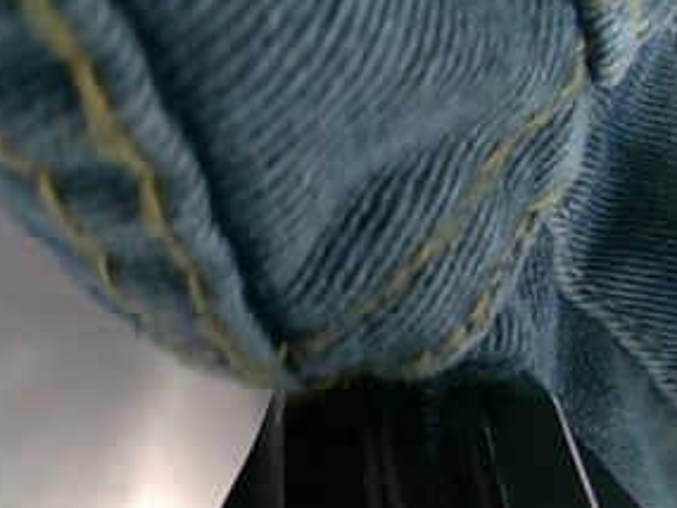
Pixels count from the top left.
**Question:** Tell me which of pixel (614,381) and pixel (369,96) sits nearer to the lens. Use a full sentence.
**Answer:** Of pixel (614,381) and pixel (369,96), the lower depth value goes to pixel (369,96).

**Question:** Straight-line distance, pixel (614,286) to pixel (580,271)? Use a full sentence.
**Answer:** Measured in 3D, the distance from pixel (614,286) to pixel (580,271) is 0.5 cm.

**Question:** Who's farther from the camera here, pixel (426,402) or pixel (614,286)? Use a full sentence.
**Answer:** Comparing pixel (614,286) and pixel (426,402), the more distant object is pixel (614,286).

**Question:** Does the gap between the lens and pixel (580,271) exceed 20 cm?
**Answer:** no

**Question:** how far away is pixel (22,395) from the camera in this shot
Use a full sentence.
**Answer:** The camera depth at pixel (22,395) is 8.4 cm.

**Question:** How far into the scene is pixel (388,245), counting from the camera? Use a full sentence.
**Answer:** Seen from the camera, pixel (388,245) lies at a depth of 6.4 cm.

